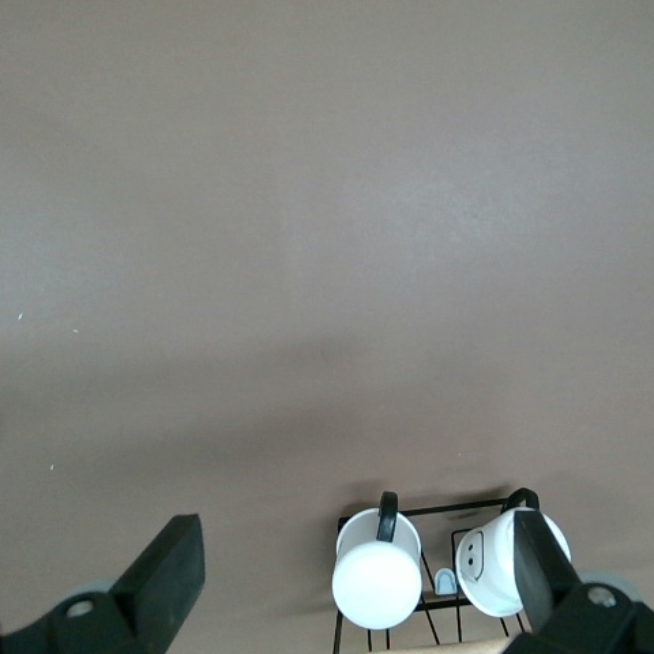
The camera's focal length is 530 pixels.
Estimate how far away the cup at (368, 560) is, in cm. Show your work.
Actual size ~ 8.1 cm
Opposite edges: (337, 560), (418, 560)
Size in pixels = 418 - 337 = 81 px
Distance from the camera = focal length * actual size / size in pixels = 530 * 8.1 / 81 = 53.0 cm
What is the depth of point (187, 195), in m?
0.595
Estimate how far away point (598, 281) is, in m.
0.621
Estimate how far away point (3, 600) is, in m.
0.653
